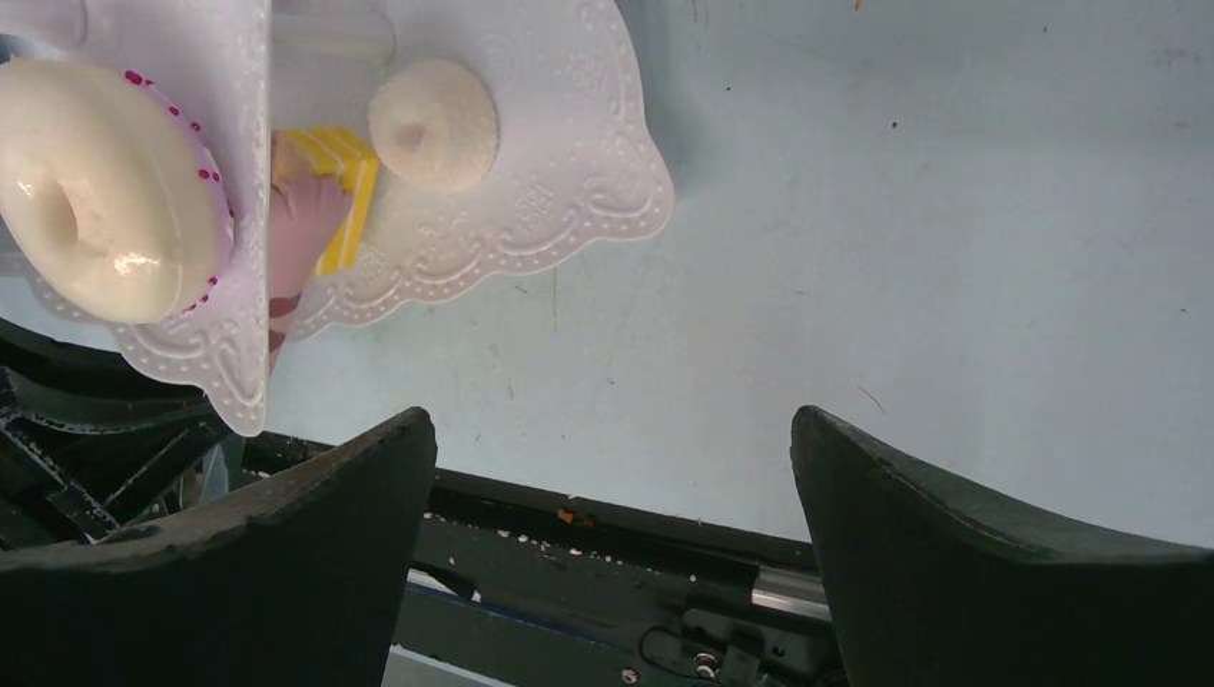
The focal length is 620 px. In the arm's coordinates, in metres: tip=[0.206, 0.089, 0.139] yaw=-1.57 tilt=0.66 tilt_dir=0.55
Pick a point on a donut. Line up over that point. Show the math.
Donut: at (115, 211)
Where the gripper would land: (731, 288)
Offset right in the picture ≈ -0.116 m
Offset up in the picture ≈ 0.050 m
Picture right, in the arm's axes = (cos(yaw), sin(yaw)) = (cos(-1.57), sin(-1.57)) = (0.001, -1.000)
Picture up, in the arm's axes = (-sin(yaw), cos(yaw)) = (1.000, 0.001)
Move = offset right × picture right + offset up × picture up = -0.116 × (0.001, -1.000) + 0.050 × (1.000, 0.001) = (0.050, 0.116) m
New position = tip + move = (0.206, 0.089) + (0.050, 0.116) = (0.256, 0.205) m
Length of the move = √(0.050² + 0.116²) = 0.126 m
Lined up before the move (within 0.02 m)? 0.126 ≥ 0.02, so no
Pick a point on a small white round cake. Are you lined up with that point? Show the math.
Small white round cake: at (431, 106)
Where the gripper would land: (731, 288)
Offset right in the picture ≈ -0.123 m
Offset up in the picture ≈ 0.077 m
Picture right, in the arm's axes = (cos(yaw), sin(yaw)) = (cos(-1.57), sin(-1.57)) = (0.001, -1.000)
Picture up, in the arm's axes = (-sin(yaw), cos(yaw)) = (1.000, 0.001)
Move = offset right × picture right + offset up × picture up = -0.123 × (0.001, -1.000) + 0.077 × (1.000, 0.001) = (0.077, 0.123) m
New position = tip + move = (0.206, 0.089) + (0.077, 0.123) = (0.283, 0.212) m
Length of the move = √(0.077² + 0.123²) = 0.145 m
Lined up (within 0.02 m)? 0.145 ≥ 0.02, so no
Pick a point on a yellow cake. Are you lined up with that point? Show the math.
Yellow cake: at (342, 158)
Where the gripper would land: (731, 288)
Offset right in the picture ≈ -0.169 m
Offset up in the picture ≈ 0.057 m
Picture right, in the arm's axes = (cos(yaw), sin(yaw)) = (cos(-1.57), sin(-1.57)) = (0.001, -1.000)
Picture up, in the arm's axes = (-sin(yaw), cos(yaw)) = (1.000, 0.001)
Move = offset right × picture right + offset up × picture up = -0.169 × (0.001, -1.000) + 0.057 × (1.000, 0.001) = (0.057, 0.169) m
New position = tip + move = (0.206, 0.089) + (0.057, 0.169) = (0.263, 0.258) m
Length of the move = √(0.057² + 0.169²) = 0.178 m
Lined up (within 0.02 m)? 0.178 ≥ 0.02, so no
